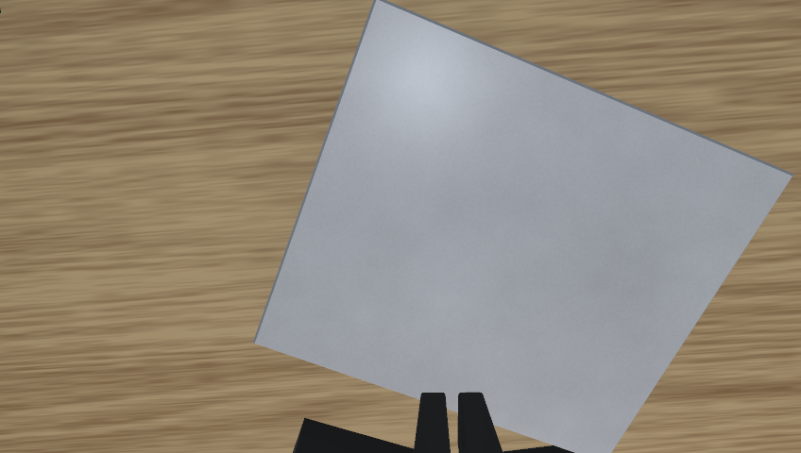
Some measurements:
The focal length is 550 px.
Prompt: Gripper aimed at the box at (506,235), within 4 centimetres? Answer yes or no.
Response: Yes

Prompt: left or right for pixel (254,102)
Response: Left

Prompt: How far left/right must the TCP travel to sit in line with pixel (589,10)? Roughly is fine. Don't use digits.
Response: Right by five centimetres

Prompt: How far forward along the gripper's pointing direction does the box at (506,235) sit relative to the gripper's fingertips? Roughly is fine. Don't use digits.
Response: Seven centimetres

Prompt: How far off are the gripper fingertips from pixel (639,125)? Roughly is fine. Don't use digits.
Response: Eleven centimetres

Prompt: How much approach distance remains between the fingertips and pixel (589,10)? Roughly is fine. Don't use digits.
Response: Eleven centimetres

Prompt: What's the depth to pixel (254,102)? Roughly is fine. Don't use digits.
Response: Twenty-one centimetres

